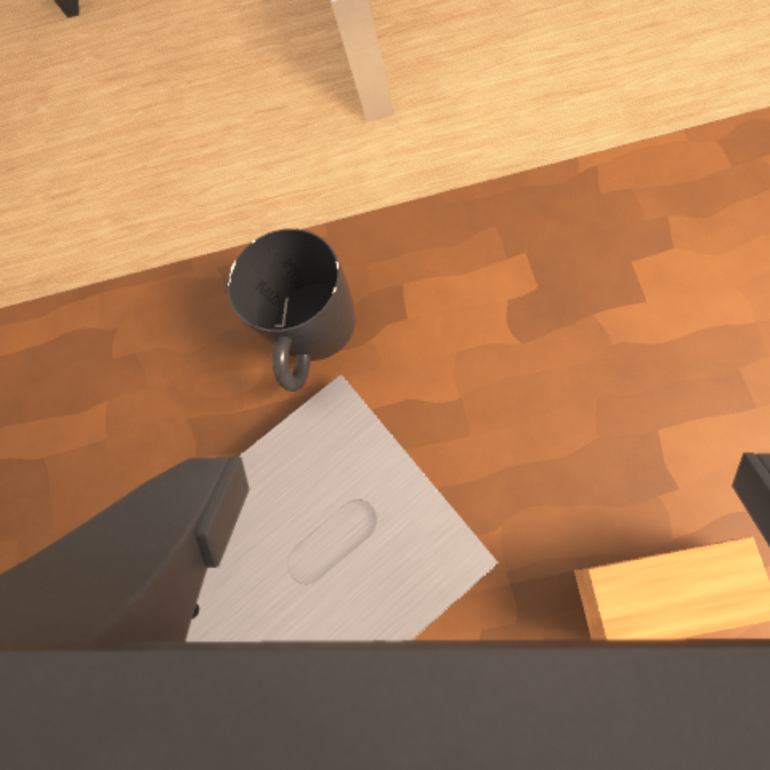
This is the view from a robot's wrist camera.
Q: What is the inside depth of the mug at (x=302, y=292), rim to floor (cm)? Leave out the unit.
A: 6.2
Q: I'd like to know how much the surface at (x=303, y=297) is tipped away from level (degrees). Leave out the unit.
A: 2
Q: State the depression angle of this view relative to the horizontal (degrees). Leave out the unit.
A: 68
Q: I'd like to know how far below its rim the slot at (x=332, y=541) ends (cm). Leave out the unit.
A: 0.4
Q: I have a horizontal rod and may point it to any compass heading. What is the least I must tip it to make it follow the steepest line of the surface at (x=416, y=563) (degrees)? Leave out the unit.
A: 0
